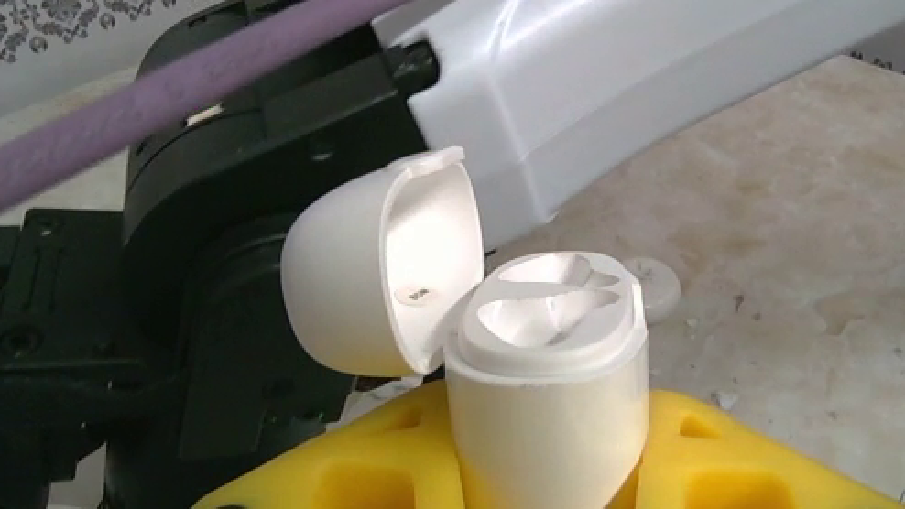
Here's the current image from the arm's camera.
> The lid at (383, 255) width? Roughly is fine.
21 mm
> What's the distance from my viewpoint to the lid at (383, 255)? Roughly is fine.
68 mm
